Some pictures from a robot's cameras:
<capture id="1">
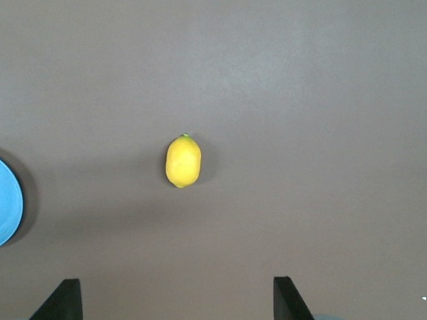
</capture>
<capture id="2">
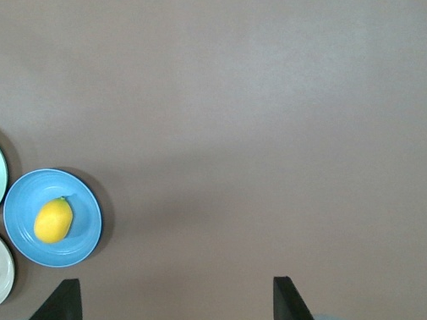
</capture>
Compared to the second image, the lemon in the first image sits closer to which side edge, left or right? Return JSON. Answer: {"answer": "right"}
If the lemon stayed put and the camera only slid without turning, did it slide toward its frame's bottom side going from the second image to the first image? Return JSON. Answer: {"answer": "yes"}
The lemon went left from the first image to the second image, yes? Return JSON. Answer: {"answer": "yes"}
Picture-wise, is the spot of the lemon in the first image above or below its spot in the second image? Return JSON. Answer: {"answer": "above"}
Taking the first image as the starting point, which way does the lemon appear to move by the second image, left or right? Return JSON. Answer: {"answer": "left"}
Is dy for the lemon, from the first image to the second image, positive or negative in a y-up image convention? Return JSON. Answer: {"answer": "negative"}
